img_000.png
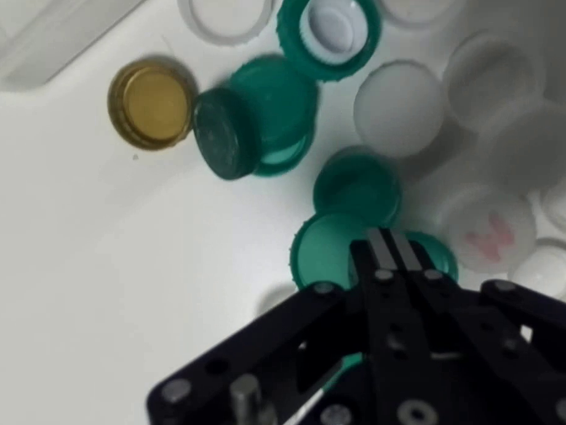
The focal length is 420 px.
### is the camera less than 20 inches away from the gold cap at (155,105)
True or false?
true

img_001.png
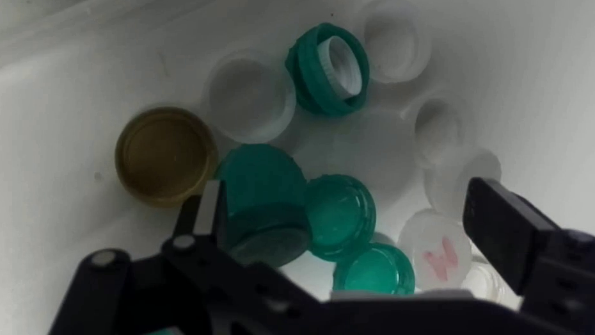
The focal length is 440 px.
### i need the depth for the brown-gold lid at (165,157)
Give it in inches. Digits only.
6.9

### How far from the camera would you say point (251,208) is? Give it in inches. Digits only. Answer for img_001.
6.6

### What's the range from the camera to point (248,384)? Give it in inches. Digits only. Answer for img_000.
3.4

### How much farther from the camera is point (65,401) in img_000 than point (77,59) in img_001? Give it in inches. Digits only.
3.8

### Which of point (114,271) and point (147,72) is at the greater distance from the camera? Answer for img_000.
point (114,271)

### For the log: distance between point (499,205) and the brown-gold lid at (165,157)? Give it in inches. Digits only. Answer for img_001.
4.9

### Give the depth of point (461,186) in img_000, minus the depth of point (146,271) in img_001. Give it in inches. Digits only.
3.2

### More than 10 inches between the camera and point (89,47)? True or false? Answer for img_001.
false

